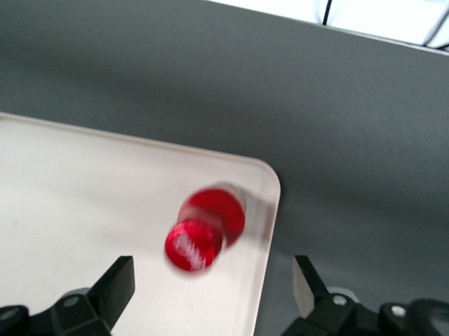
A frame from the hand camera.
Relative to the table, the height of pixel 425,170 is 0.0cm.
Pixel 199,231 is 13.4cm above the table.
